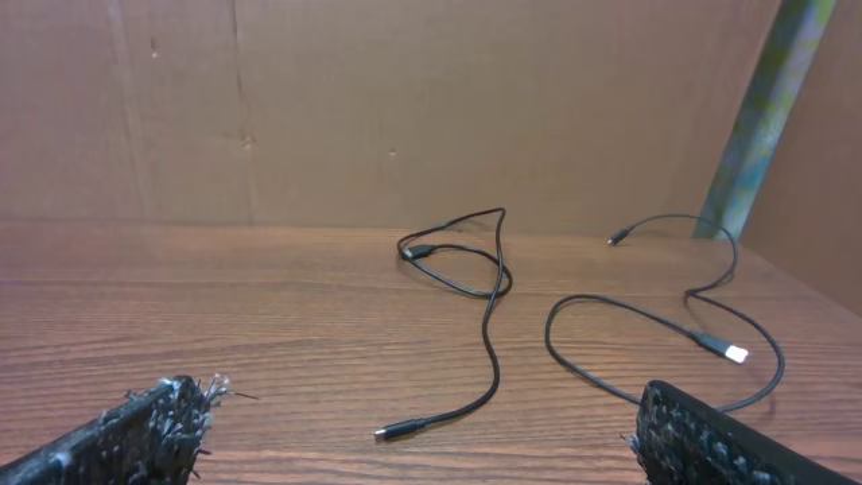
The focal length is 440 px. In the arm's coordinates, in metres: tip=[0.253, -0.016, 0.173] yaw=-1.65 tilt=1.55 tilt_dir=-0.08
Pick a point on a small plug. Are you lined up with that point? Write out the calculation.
Small plug: at (710, 342)
Spot straight below the gripper: below the picture
Error right in the picture ≈ 0.287 m
Error up in the picture ≈ 0.267 m
Picture right, in the arm's axes = (cos(yaw), sin(yaw)) = (cos(-1.65), sin(-1.65)) = (-0.079, -0.997)
Picture up, in the arm's axes = (-sin(yaw), cos(yaw)) = (0.997, -0.079)
Move = error right * picture right + error up * picture up = 0.287 * (-0.079, -0.997) + 0.267 * (0.997, -0.079) = (0.244, -0.307) m
New position = tip + move = (0.253, -0.016) + (0.244, -0.307) = (0.497, -0.323) m
Length of the move = sqrt(0.244^2 + (-0.307)^2) = 0.392 m
Lined up (within 0.02 m)? 0.392 >= 0.02, so no
